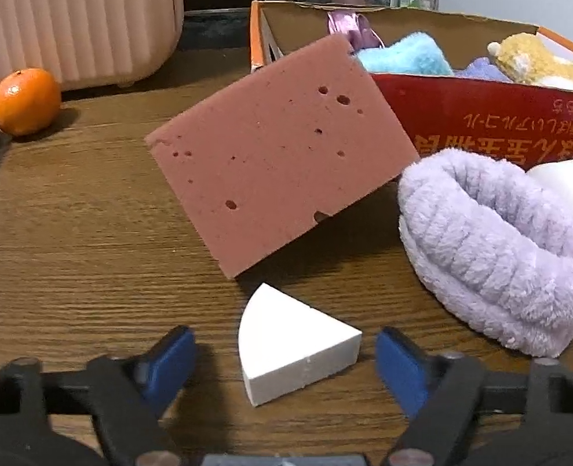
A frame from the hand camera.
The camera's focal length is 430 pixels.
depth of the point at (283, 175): 0.179 m
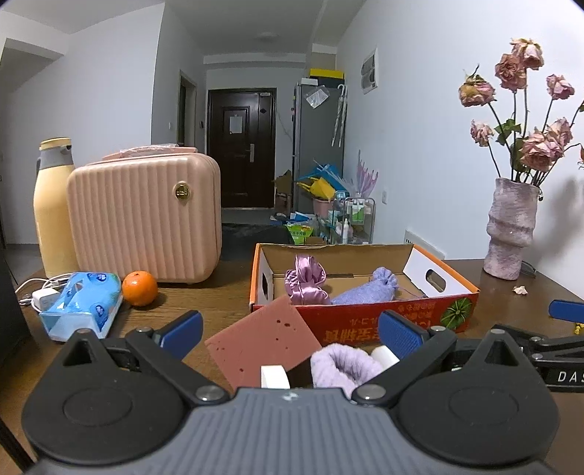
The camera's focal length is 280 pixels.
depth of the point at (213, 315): 0.408 m
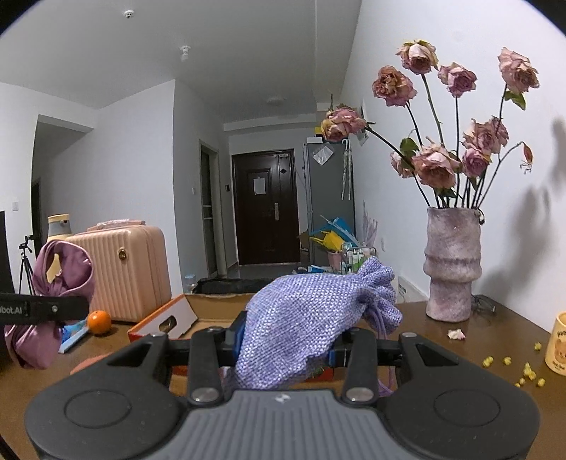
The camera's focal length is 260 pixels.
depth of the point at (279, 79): 2.889 m
